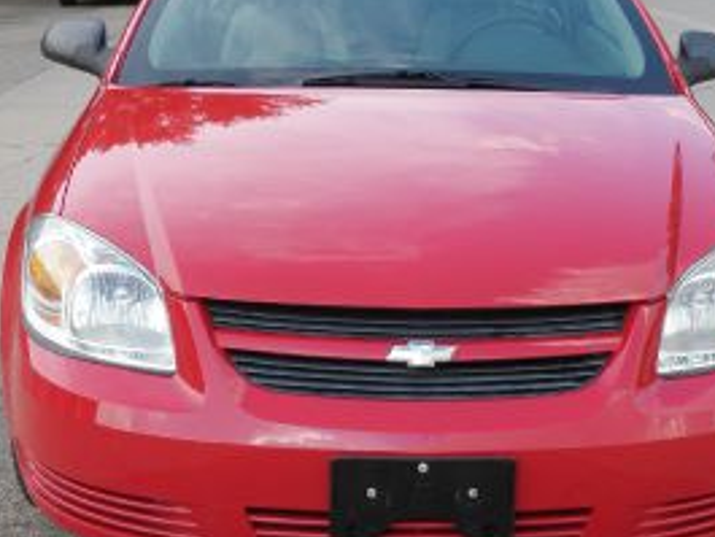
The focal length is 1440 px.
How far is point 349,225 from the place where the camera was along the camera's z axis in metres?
2.99

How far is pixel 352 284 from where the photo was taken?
2813mm

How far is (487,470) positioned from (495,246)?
1.54ft

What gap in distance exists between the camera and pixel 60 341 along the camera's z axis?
9.86 ft

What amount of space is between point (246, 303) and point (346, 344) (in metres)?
0.22

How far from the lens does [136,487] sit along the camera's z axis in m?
2.86

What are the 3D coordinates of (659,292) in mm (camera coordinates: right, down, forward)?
(613, 49, 2912)

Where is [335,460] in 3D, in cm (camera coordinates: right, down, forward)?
(-4, 36, 271)

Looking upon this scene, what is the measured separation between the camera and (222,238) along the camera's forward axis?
2979 millimetres

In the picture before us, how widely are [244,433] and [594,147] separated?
1.19 m

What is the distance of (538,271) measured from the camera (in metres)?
2.87

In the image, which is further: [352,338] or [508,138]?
[508,138]

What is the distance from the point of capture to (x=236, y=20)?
426cm

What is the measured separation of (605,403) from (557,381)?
0.10 meters

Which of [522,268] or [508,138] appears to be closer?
[522,268]

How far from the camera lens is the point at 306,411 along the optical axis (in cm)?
275

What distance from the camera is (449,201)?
10.1 ft

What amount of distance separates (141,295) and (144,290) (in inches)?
0.5

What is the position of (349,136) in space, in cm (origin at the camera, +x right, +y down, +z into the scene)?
(-2, -32, 345)

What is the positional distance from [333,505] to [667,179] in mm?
1130
